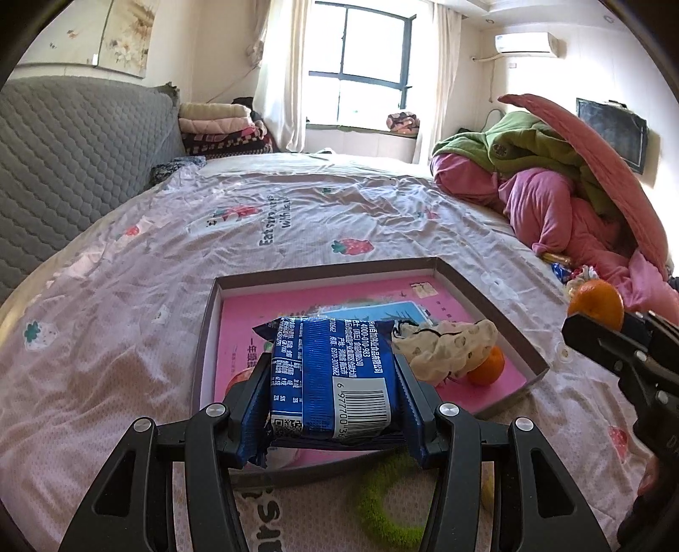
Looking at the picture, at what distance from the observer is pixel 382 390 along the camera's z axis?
95 mm

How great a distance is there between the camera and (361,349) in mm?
107

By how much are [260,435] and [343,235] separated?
0.413 metres

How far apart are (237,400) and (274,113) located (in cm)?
261.3

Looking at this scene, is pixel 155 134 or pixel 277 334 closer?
pixel 277 334

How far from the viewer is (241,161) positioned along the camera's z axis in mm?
1197

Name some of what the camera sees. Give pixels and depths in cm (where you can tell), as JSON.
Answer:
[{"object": "green ring", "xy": [388, 505]}, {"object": "bed", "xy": [127, 323], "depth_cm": 22.9}, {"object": "shallow tray", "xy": [489, 314]}, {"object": "blue snack packet", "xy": [335, 378], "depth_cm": 9.5}]

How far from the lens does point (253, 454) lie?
0.072m

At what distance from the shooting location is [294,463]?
150mm

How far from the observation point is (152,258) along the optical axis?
0.345 metres

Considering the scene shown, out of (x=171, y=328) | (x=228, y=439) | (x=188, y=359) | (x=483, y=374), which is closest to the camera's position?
(x=228, y=439)

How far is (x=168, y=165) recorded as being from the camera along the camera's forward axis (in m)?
0.957

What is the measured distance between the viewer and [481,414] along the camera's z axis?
0.158 m

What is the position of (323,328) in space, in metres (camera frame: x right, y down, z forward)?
(-0.005, 0.016, 0.109)

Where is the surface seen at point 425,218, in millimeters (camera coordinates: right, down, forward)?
(201, -162, 547)

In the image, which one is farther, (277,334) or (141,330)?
(141,330)

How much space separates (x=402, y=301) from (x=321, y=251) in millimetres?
162

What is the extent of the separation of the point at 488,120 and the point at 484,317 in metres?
3.507
